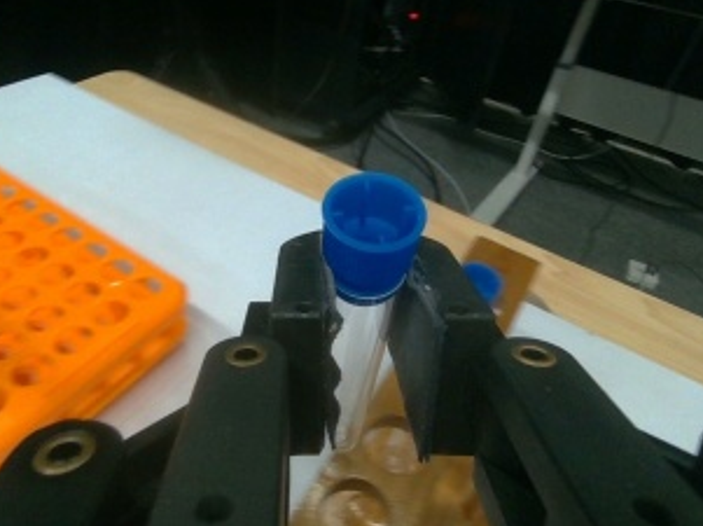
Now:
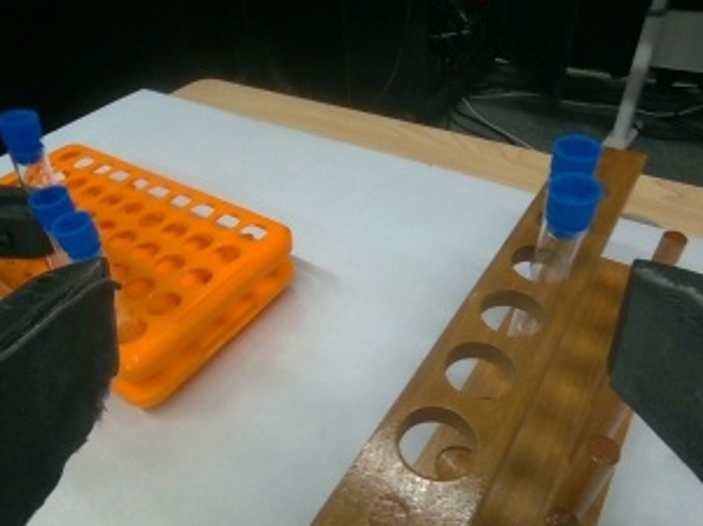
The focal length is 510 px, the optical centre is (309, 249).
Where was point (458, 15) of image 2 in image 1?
[391, 32]
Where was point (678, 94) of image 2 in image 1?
[574, 139]
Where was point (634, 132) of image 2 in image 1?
[534, 169]
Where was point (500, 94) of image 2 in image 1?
[421, 113]
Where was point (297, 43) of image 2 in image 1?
[229, 32]
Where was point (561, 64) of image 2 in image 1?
[479, 94]
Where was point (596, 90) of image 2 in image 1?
[507, 123]
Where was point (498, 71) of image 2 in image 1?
[422, 90]
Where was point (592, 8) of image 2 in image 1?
[512, 46]
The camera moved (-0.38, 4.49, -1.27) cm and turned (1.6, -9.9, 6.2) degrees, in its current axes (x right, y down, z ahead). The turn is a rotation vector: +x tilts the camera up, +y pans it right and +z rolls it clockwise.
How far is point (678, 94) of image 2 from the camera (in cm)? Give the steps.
In image 1: (574, 139)
Lens distortion: small
Corrected for the turn = (574, 139) rotated by (-1.6, 9.9, -6.2) degrees = (681, 106)
Shift in y = 106 - 94 = 12 px
Pixels from centre = 106 - 249 = -143 px
Depth = (focal length × move down - pixels from centre × move ahead) / shift = (510 × 4.49 - (-143) × (-1.27)) / 12 = (2289.9 - 181.61) / 12 = 2108.29 / 12 = 175.7 cm
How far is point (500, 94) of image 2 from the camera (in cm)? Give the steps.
In image 1: (421, 113)
Lens distortion: small
Corrected for the turn = (421, 113) rotated by (-1.6, 9.9, -6.2) degrees = (501, 105)
Shift in y = 105 - 94 = 11 px
Pixels from centre = 105 - 249 = -144 px
Depth = (focal length × move down - pixels from centre × move ahead) / shift = (510 × 4.49 - (-144) × (-1.27)) / 11 = (2289.9 - 182.88) / 11 = 2107.02 / 11 = 191.5 cm
